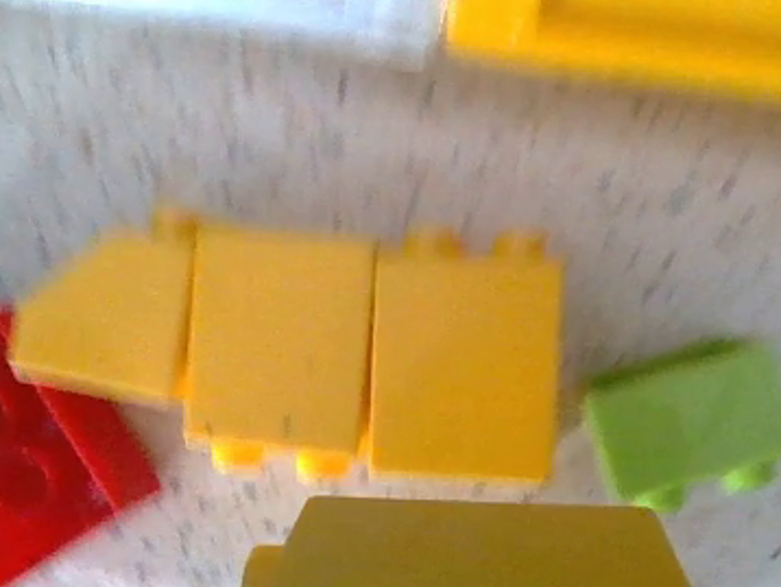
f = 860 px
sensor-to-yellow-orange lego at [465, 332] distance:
5.7 inches
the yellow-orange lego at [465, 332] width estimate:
1.2 inches
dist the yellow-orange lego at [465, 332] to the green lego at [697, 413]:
1.6 inches
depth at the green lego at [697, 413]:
5.5 inches
